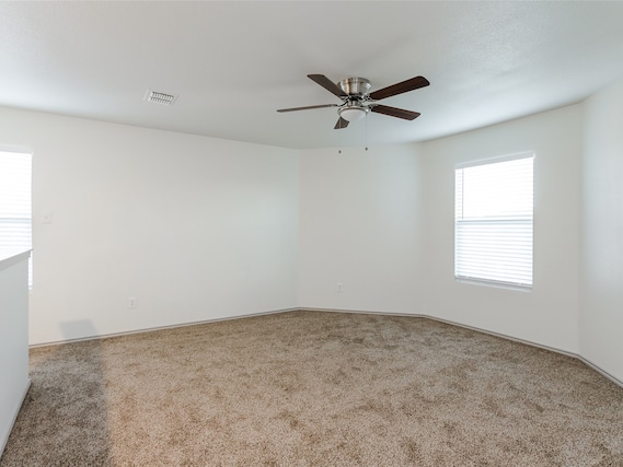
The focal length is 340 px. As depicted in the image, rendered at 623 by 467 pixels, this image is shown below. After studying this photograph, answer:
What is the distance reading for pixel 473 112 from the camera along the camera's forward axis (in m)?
3.60

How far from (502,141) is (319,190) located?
2.44m

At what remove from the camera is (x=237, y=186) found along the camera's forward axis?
4.76 m

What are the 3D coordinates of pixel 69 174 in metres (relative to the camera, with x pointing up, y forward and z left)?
(0.65, 3.66, 2.66)

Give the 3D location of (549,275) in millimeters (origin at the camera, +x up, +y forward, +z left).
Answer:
(-435, 3704, -2472)

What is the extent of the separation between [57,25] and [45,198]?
2.22 meters

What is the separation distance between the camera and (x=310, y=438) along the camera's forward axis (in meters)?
2.05

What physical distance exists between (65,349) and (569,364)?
194 inches

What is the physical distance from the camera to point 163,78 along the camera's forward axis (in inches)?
107

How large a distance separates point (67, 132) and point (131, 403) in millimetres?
2952

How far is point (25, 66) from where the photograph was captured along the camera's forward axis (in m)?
2.46

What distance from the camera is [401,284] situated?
505cm

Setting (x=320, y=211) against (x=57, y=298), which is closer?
(x=57, y=298)

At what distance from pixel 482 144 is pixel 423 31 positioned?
99.6 inches

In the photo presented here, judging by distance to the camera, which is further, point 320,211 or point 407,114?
point 320,211

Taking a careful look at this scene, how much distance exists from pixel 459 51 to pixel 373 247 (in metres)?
3.11

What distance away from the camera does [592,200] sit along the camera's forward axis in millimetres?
3293

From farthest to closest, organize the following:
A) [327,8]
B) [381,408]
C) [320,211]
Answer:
1. [320,211]
2. [381,408]
3. [327,8]

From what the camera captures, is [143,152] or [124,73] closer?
[124,73]

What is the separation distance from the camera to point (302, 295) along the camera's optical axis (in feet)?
17.3

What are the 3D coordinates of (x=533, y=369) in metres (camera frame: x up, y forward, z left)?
(-1.21, 3.16, -1.98)

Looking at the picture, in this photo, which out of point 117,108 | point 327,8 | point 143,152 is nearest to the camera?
point 327,8

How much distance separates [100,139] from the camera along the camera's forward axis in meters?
3.81
